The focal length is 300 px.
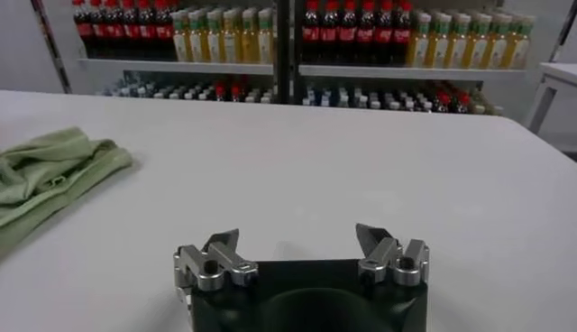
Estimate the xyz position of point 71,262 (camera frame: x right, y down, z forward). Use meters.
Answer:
(-0.187, 0.081, 0.249)

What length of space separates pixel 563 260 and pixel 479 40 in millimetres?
1129

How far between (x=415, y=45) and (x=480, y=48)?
24.1 centimetres

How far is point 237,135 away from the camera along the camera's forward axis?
463 millimetres

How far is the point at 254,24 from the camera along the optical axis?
120.5 centimetres

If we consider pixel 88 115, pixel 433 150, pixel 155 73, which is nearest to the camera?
pixel 433 150

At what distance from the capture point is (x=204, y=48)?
1.247 meters

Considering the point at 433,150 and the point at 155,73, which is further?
the point at 155,73

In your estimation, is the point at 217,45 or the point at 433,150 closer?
the point at 433,150

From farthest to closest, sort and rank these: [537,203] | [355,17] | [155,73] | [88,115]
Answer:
[155,73] → [355,17] → [88,115] → [537,203]

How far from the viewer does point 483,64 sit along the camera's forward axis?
1.148m

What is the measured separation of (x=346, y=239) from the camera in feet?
0.899

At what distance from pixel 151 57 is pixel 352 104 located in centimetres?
90.5

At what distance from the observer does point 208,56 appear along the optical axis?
49.79 inches

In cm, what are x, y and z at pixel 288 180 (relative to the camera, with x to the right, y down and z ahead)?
(-0.4, 1.6, 35.6)

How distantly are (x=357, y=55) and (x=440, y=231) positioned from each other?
106.9 cm

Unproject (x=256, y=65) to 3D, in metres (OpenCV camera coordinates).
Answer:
(-0.147, -0.425, 1.231)

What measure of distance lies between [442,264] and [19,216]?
38.8 centimetres

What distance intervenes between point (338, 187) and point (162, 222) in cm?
19.3

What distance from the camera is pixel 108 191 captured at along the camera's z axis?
1.098 feet

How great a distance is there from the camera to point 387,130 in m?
0.483

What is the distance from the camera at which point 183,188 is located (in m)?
0.342

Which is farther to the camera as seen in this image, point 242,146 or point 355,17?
point 355,17
